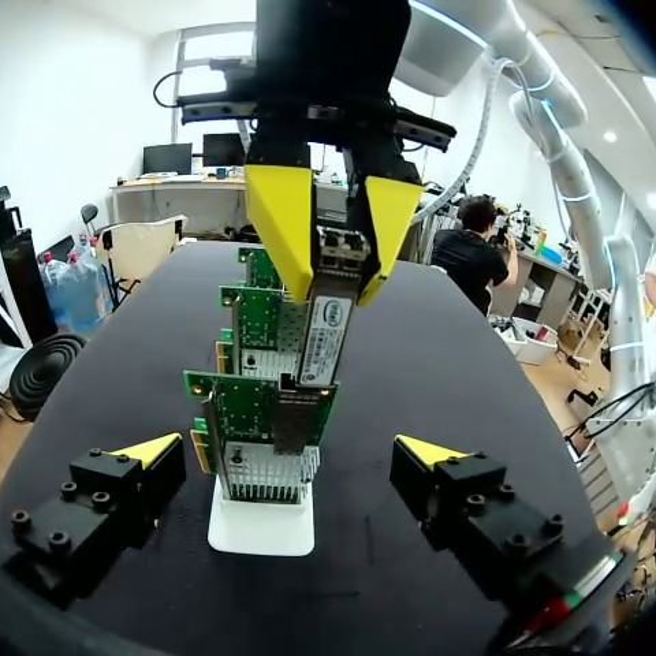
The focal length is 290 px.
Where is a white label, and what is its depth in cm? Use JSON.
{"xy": [330, 320], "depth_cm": 9.5}
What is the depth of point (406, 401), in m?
0.309
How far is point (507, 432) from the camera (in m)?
0.268
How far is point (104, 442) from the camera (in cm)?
22.4
